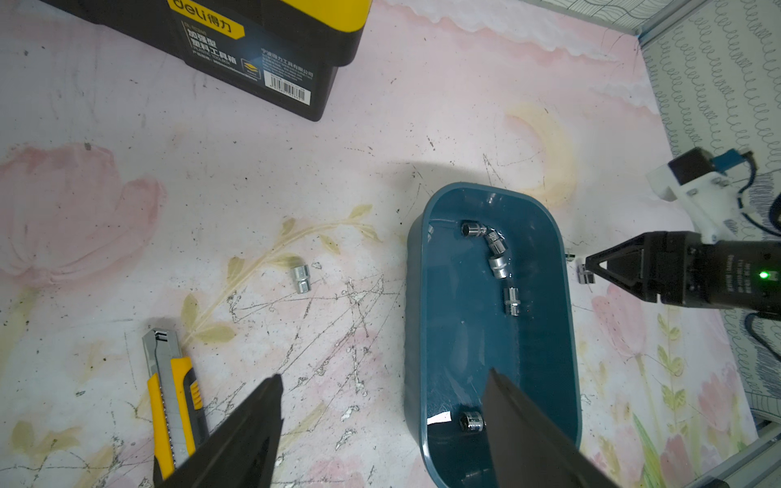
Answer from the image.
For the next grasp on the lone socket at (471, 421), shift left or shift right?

Right, as far as I can tell.

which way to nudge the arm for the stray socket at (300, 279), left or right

For the stray socket at (300, 279), it's left.

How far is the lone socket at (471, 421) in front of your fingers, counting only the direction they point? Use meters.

0.101m forward.

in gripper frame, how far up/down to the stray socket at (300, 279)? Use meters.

Shift 0.054m down.

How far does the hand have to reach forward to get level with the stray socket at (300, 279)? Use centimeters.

I'd say 14.2cm.

